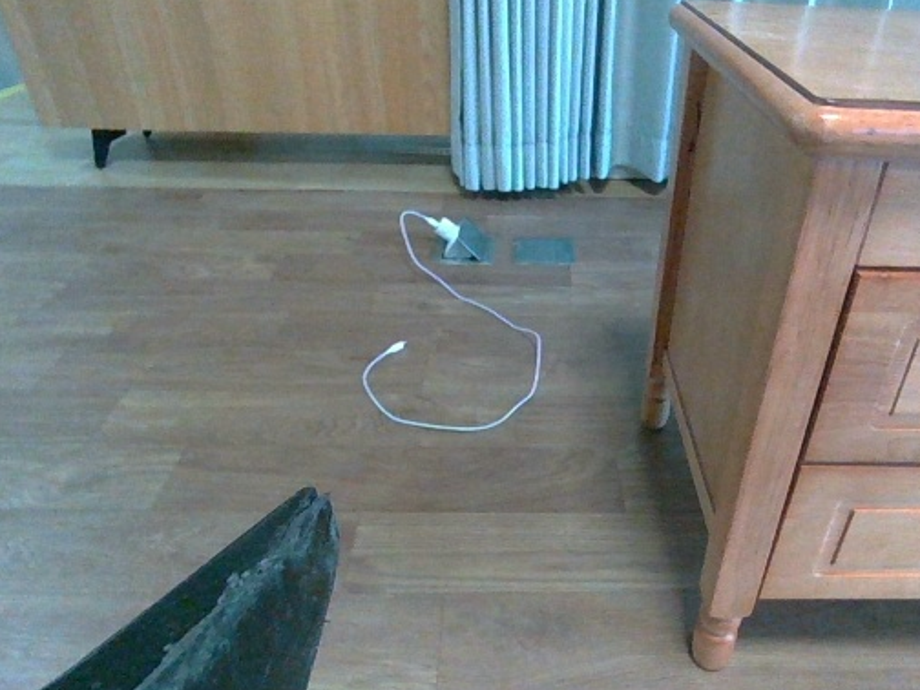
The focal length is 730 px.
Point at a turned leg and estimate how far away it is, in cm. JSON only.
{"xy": [712, 639], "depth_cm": 64.1}
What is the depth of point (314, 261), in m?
1.389
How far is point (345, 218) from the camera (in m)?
1.579
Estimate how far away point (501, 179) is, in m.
1.763
